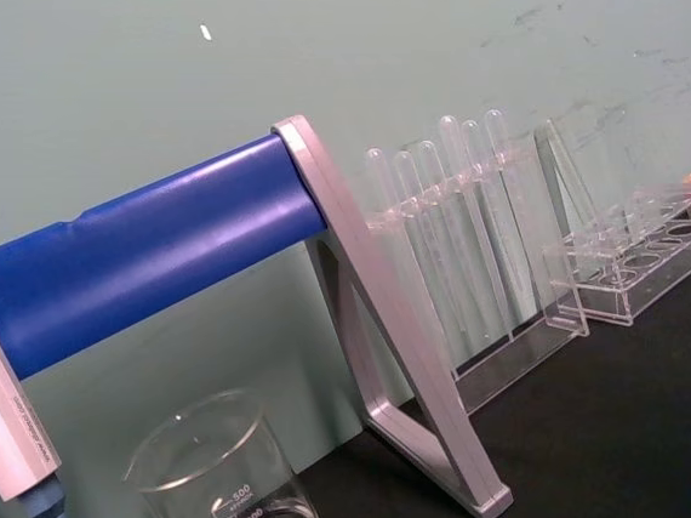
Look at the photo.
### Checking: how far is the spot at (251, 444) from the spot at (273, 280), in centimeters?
Close to 17.0 centimeters.

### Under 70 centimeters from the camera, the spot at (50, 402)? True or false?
True.

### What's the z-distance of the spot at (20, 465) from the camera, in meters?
0.206 meters, roughly.

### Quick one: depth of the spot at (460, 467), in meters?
0.338 meters from the camera.

